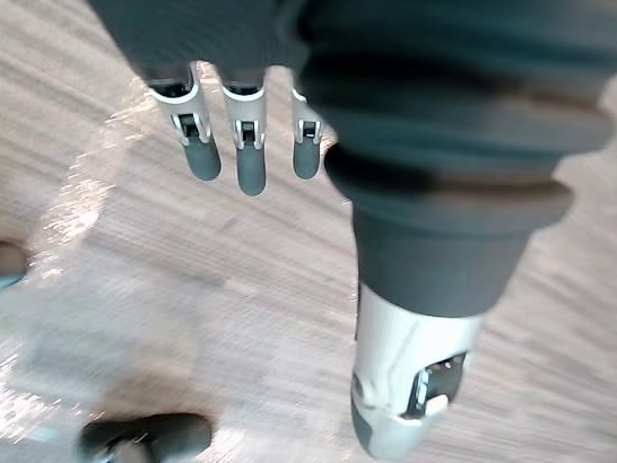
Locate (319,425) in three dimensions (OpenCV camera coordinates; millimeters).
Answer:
(19, 377, 646)

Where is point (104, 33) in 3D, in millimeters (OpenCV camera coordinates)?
(-309, -298, 527)

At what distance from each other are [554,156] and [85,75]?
61.6cm

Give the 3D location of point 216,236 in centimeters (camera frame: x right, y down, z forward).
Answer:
(-16.0, 0.8, 58.3)

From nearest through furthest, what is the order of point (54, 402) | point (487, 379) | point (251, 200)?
point (54, 402)
point (251, 200)
point (487, 379)

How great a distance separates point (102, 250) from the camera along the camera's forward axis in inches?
19.75

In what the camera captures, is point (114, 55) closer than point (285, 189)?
Yes

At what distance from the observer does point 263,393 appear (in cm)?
60.0

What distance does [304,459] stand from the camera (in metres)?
0.626

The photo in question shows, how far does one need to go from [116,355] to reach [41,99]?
0.378m

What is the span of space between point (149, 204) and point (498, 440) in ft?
3.425

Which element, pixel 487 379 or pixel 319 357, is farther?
pixel 487 379

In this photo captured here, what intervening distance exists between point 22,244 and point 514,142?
1.910 ft

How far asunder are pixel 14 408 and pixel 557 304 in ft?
4.467

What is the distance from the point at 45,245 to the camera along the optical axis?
470 mm

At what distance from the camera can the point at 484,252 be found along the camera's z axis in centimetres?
6.9

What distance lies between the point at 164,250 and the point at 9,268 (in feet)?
0.623

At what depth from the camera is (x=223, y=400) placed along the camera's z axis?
1.856 feet

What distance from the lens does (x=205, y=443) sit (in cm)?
53.2

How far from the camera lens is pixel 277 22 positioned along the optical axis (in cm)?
6.3

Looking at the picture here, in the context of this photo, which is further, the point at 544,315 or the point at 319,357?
the point at 544,315

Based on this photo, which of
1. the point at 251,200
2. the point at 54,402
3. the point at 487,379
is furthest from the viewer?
the point at 487,379

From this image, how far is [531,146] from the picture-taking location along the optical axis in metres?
0.061
